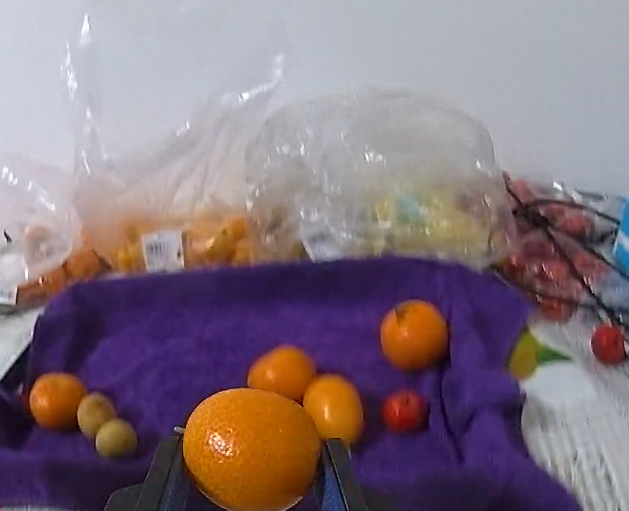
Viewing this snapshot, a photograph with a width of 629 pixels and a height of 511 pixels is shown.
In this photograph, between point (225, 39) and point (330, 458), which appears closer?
point (330, 458)

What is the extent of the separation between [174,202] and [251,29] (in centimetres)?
17.0

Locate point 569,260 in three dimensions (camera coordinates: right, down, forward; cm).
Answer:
(20.0, -0.4, 32.9)

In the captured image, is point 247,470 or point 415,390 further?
point 415,390

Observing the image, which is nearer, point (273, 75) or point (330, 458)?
point (330, 458)

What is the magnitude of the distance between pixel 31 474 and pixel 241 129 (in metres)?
0.28

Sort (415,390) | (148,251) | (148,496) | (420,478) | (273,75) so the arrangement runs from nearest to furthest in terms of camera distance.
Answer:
(148,496) < (420,478) < (415,390) < (273,75) < (148,251)

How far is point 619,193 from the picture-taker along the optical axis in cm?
48.9

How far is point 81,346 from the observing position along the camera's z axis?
349mm

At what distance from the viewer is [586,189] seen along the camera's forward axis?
0.49m

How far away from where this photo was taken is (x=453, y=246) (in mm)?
344

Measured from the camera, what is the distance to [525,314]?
308mm

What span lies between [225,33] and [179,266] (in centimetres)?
22.4

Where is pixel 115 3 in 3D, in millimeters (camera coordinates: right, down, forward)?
(-150, -212, 317)

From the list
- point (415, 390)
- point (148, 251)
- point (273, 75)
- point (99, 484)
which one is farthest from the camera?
point (148, 251)

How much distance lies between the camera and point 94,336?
36.5 cm

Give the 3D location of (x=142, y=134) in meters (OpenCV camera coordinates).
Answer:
(-0.114, -0.086, 0.298)

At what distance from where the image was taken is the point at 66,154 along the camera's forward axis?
540 mm

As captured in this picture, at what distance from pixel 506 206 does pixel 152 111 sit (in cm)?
25.5

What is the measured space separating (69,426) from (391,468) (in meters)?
0.21

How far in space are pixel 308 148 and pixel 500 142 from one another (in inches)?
12.60

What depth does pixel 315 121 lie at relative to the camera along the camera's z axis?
0.26 metres

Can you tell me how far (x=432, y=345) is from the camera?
0.28m
